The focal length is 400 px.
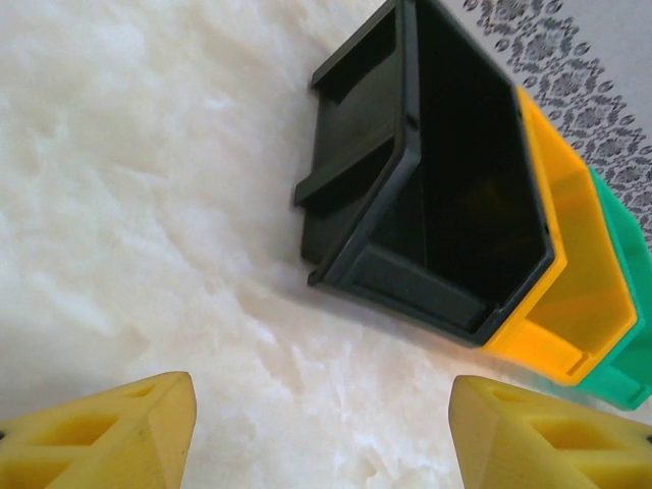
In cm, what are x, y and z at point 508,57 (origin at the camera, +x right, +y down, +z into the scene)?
(21.5, -21.5, 44.9)

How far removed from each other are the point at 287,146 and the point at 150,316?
4.79 inches

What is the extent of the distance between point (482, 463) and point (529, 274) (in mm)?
158

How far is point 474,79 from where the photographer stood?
26.7 centimetres

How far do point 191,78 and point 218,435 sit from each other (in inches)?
6.41

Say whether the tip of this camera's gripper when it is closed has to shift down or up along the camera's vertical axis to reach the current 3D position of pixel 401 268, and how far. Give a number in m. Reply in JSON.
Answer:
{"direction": "up", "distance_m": 0.025}

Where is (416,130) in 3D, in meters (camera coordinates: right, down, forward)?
(0.038, -0.046, 0.158)

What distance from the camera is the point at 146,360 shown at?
142 mm

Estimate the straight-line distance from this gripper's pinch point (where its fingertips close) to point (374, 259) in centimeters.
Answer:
8.6

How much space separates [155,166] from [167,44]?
7.1 centimetres

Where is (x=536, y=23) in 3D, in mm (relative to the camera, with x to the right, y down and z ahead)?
(228, -236, 417)

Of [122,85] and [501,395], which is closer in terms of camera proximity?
[501,395]

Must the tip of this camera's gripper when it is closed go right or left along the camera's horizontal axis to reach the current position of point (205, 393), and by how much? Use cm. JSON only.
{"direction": "left", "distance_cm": 4.4}

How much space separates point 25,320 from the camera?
123mm

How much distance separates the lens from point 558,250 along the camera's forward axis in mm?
216

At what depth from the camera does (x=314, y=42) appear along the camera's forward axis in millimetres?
278

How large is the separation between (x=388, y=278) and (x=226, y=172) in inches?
3.58

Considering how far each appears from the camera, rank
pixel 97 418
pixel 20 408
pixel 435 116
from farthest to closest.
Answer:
1. pixel 435 116
2. pixel 20 408
3. pixel 97 418

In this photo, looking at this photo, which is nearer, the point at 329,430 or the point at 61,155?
the point at 61,155

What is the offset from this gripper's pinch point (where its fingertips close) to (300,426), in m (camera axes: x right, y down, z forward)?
(-0.009, 0.042, 0.078)

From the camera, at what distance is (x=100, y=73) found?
0.547 ft

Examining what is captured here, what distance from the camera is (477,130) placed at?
277mm

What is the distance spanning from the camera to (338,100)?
0.796 ft

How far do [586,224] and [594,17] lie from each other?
0.241 m

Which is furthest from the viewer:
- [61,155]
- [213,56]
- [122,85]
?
[213,56]

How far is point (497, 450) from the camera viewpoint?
0.071 meters

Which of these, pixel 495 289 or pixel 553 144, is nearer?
pixel 495 289
